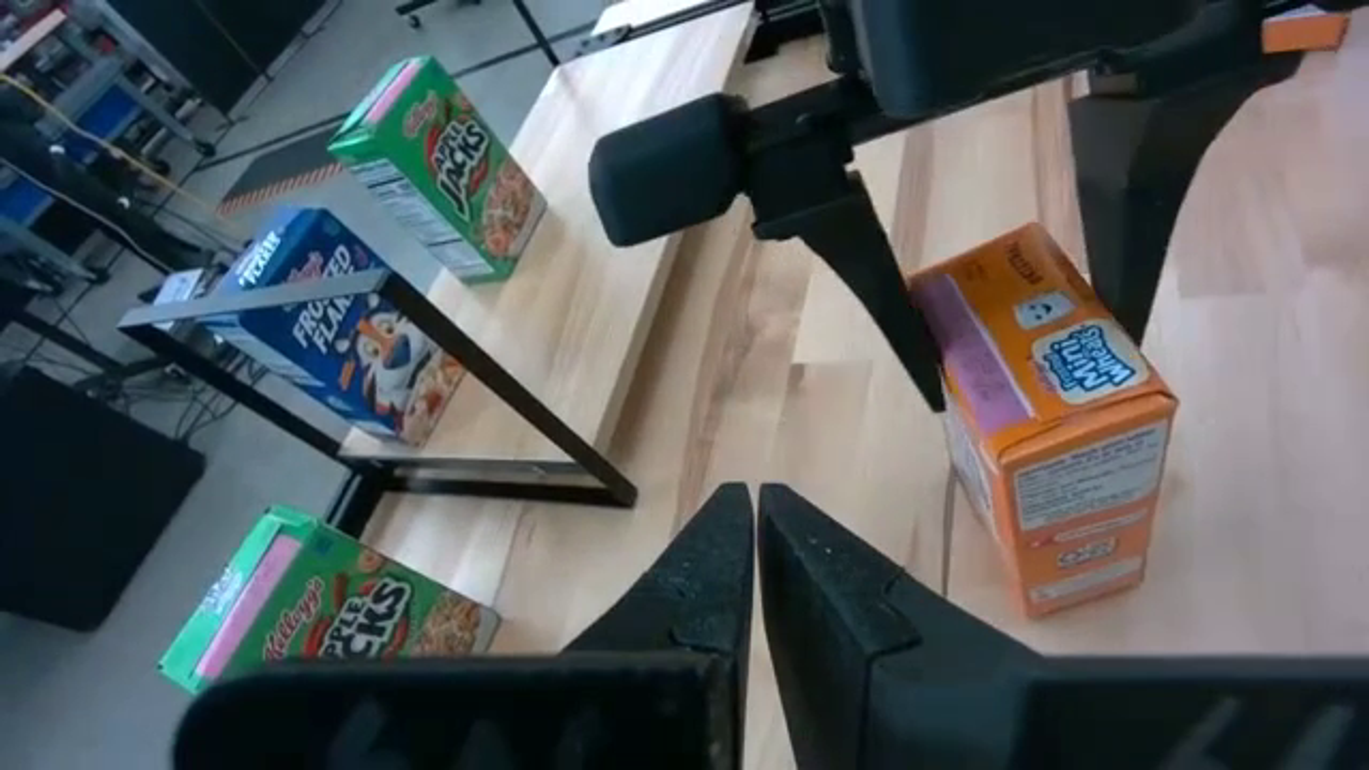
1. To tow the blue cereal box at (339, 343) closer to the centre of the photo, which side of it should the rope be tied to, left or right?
right
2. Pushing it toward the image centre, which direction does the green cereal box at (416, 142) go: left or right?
right
